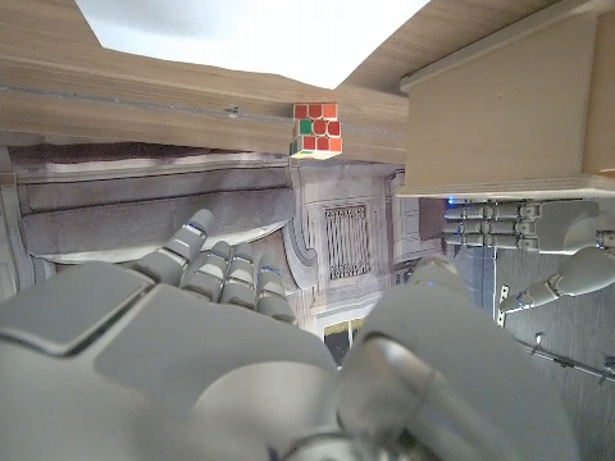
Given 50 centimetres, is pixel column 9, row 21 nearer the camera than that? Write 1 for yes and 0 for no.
1
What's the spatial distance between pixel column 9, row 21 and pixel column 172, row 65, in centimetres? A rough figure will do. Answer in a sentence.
The Euclidean distance from pixel column 9, row 21 to pixel column 172, row 65 measures 12 centimetres.
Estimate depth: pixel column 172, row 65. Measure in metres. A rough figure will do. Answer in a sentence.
Looking through the camera, pixel column 172, row 65 is about 0.28 metres away.
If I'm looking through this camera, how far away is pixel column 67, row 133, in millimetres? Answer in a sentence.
The distance from the camera to pixel column 67, row 133 is 543 millimetres.
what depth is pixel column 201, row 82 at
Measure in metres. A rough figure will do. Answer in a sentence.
Along the camera's viewing axis, pixel column 201, row 82 is 0.32 metres out.
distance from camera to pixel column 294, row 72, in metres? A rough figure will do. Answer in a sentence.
The depth of pixel column 294, row 72 is 0.29 metres.
